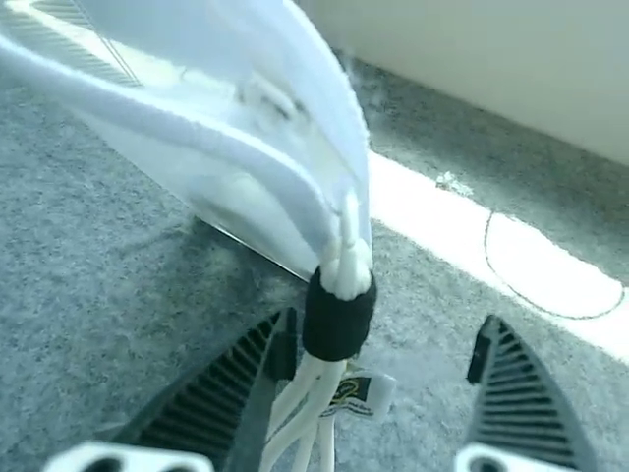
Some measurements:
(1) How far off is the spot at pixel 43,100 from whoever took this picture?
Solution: 14.5 inches
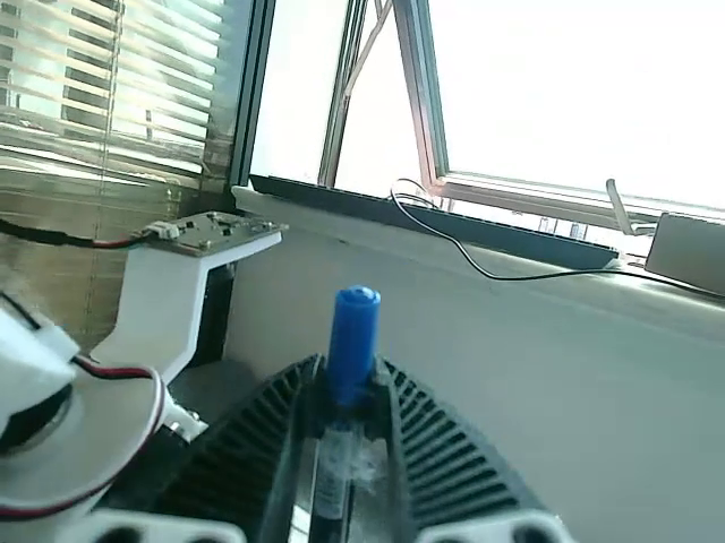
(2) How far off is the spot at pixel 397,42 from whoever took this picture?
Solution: 45.7 inches
